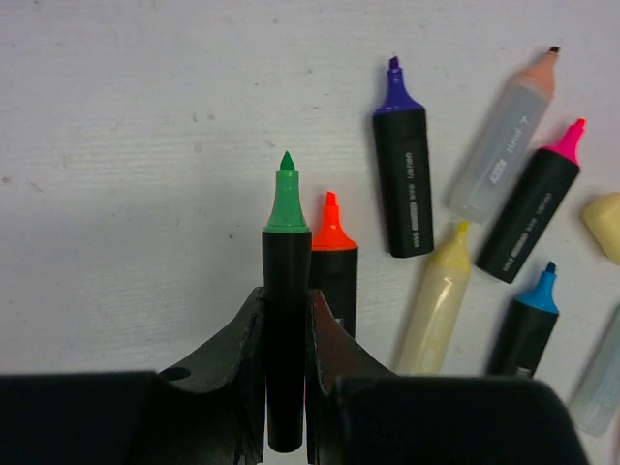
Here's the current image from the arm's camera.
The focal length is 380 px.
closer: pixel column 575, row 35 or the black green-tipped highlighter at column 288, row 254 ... the black green-tipped highlighter at column 288, row 254
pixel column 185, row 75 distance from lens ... 17cm
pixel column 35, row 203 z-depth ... 17cm
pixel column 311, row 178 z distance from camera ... 19cm
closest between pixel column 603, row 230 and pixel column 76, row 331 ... pixel column 76, row 331
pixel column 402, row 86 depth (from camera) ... 18cm
